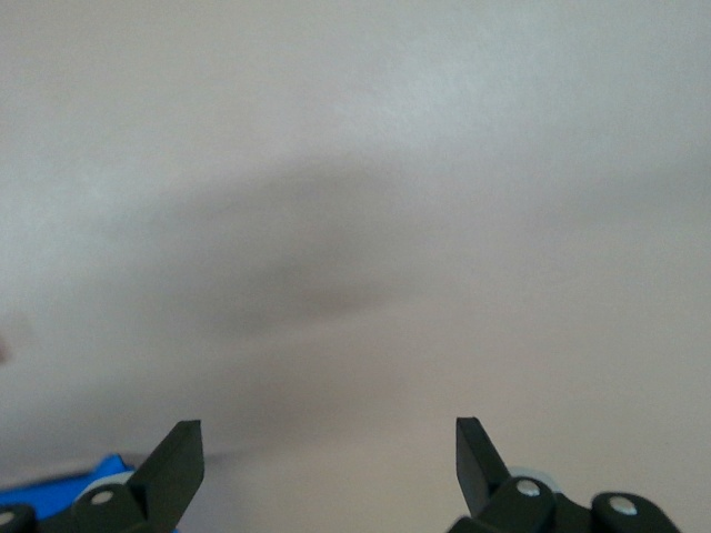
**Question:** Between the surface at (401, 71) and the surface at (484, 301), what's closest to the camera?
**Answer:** the surface at (401, 71)

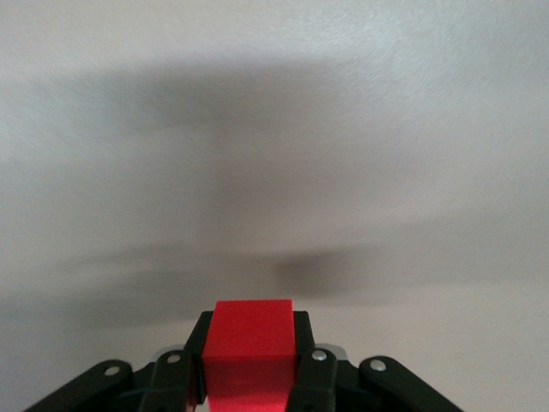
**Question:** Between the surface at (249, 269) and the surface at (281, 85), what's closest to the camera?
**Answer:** the surface at (281, 85)

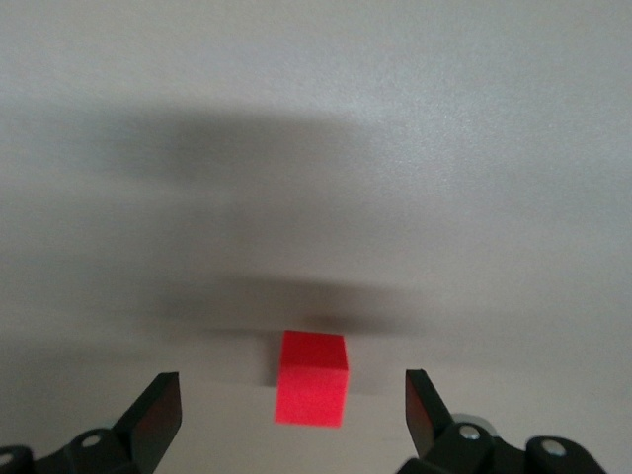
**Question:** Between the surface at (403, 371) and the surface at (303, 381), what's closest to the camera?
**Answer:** the surface at (303, 381)

